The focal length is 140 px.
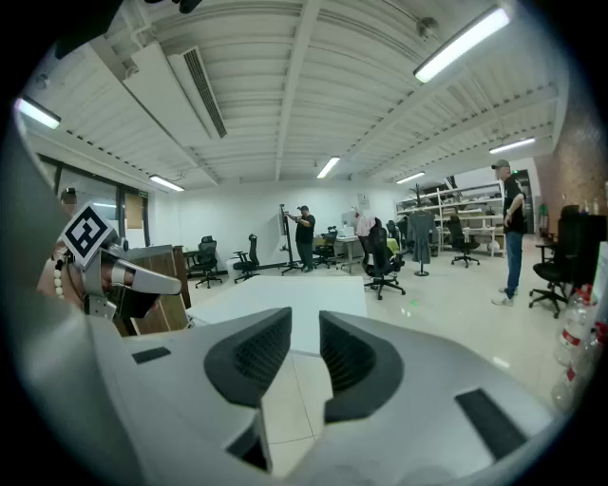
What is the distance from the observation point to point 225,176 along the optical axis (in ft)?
11.60

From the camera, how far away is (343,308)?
1.717ft

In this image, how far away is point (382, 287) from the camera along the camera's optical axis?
6.091 ft

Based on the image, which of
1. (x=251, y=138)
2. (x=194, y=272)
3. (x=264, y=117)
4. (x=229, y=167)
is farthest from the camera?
(x=194, y=272)

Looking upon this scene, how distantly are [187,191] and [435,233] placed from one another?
6.20 m

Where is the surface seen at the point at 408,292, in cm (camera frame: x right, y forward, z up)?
(146.4, 171.2, -73.7)

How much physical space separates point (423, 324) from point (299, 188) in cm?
414.7

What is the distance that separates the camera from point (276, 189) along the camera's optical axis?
4.04m

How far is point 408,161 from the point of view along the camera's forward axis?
323.3 centimetres

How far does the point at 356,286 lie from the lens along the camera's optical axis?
27.76 inches

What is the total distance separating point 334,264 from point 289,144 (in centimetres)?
306.4

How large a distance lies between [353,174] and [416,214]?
2.96 m

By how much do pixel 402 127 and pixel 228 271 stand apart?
4763mm

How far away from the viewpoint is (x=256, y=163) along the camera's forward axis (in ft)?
10.42

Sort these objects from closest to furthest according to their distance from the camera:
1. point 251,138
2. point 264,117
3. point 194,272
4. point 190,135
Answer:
point 190,135 → point 264,117 → point 251,138 → point 194,272

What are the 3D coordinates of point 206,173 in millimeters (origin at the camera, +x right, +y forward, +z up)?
(-2346, 2812, 1608)

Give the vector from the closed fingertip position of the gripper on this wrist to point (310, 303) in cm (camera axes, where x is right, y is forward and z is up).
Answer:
(2.7, 49.5, -22.2)

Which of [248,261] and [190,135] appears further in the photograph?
[248,261]

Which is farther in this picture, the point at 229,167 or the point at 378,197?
the point at 378,197

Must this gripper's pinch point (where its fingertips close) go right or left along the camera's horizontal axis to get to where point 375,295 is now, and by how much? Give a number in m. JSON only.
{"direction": "right", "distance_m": 1.001}

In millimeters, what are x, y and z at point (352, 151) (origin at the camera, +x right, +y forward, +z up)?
(1055, 2818, 2009)

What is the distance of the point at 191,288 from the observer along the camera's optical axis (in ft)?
9.16

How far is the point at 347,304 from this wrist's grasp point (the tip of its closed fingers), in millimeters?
518

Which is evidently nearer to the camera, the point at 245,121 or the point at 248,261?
the point at 245,121

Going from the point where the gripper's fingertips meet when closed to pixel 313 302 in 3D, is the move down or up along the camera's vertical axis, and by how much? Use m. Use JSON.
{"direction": "down", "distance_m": 0.221}

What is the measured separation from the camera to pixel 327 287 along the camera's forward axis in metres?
0.75

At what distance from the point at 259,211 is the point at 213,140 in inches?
87.79
